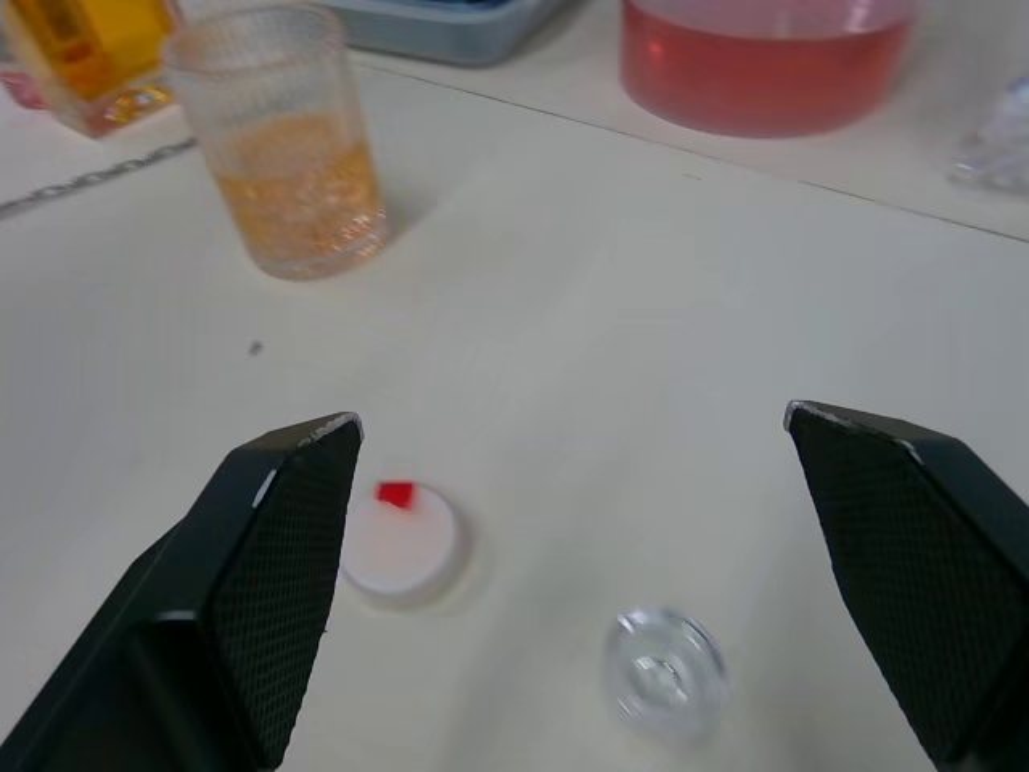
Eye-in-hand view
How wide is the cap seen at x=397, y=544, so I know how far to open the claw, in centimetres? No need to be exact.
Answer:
3 centimetres.
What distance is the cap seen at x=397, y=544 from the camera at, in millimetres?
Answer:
184 millimetres.
